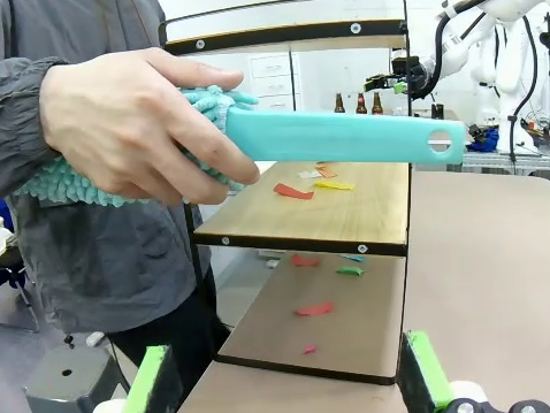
Of the two, the point at <517, 257> and the duster at <348, 137>, the one nearest the camera is the duster at <348, 137>.
Of the two, the point at <47, 96> and the point at <234, 364>, the one nearest the camera is the point at <47, 96>.
Of the two, the point at <323, 76> and the point at <429, 254>, the one nearest the camera is the point at <429, 254>.
Of the two, the point at <490, 396> and the point at <545, 236>, the one nearest the camera is the point at <490, 396>.
The point at <490, 396> and the duster at <348, 137> are 12.5 inches apart.
